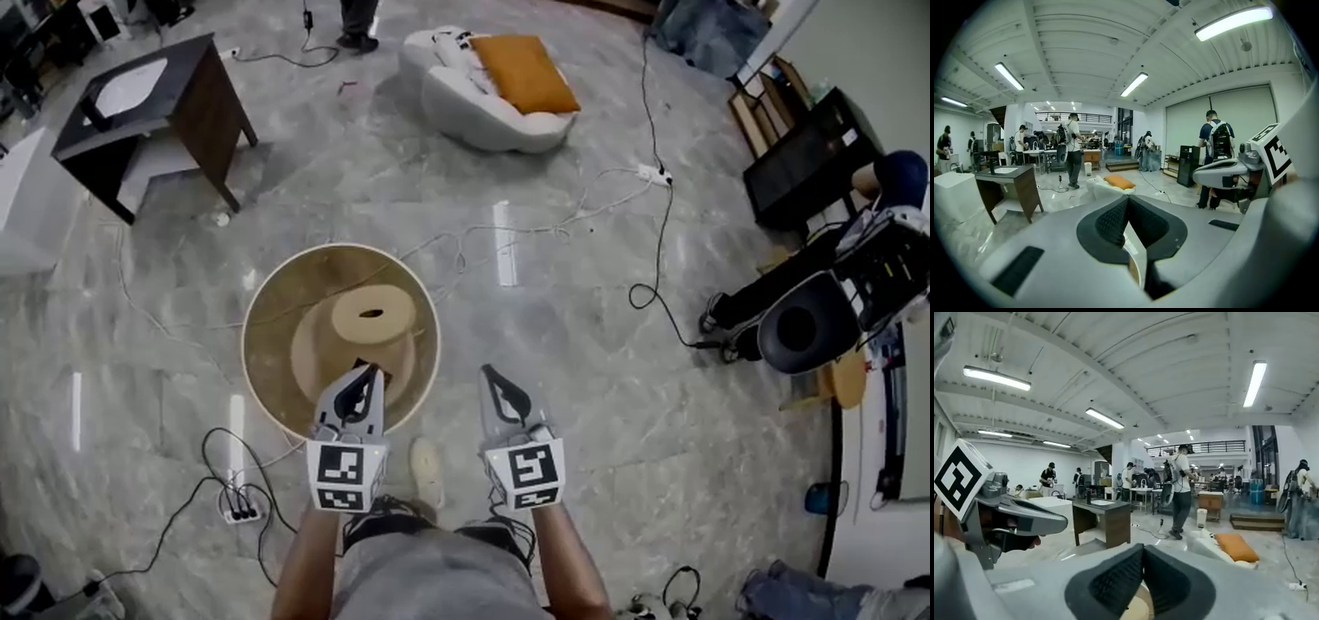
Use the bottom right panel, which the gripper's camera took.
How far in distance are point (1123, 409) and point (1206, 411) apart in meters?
2.193

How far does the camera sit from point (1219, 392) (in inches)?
79.04

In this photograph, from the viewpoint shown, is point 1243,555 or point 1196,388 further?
point 1196,388

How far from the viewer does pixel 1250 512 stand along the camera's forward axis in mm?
2426

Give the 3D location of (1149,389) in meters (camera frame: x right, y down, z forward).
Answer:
(0.427, -1.593, 2.392)

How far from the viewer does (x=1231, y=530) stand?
1892mm

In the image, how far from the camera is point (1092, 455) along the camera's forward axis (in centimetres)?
677.6

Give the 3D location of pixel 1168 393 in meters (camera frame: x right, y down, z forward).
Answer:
(0.859, -1.580, 2.438)

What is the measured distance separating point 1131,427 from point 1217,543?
4147mm

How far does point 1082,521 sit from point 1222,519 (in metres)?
3.473

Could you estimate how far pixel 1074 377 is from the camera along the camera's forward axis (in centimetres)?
205.2

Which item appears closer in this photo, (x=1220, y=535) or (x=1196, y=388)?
(x=1220, y=535)

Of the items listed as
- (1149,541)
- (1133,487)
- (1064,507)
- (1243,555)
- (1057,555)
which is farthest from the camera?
(1133,487)

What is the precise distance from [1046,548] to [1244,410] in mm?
5187

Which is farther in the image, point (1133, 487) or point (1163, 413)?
point (1133, 487)

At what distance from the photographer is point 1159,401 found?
9.119ft

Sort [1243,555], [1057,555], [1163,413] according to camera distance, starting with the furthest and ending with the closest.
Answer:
[1163,413] → [1057,555] → [1243,555]

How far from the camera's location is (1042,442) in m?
5.157

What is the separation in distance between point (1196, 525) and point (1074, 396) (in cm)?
416.7

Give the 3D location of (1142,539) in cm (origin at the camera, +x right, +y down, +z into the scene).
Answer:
(26.9, 134.1, 199.5)

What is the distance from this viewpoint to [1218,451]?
15.431 ft

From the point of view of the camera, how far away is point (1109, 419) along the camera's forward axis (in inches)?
124.65

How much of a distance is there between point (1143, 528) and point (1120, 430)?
138.73 inches
